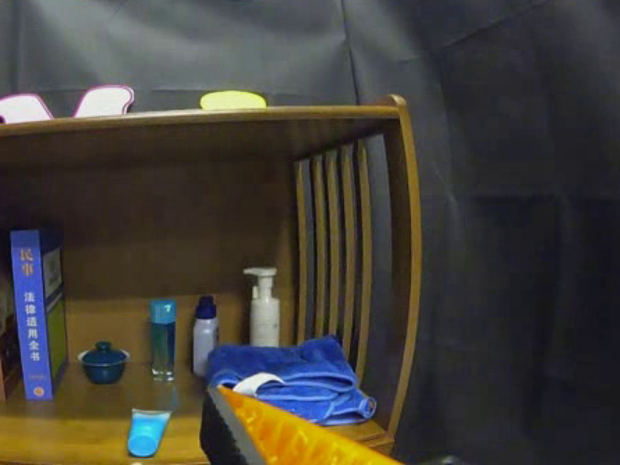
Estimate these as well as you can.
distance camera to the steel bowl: Not in frame.
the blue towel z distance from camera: 491 mm.
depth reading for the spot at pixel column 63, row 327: 611 mm.
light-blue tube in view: 1.
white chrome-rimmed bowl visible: 0.
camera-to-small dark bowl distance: 555 mm.
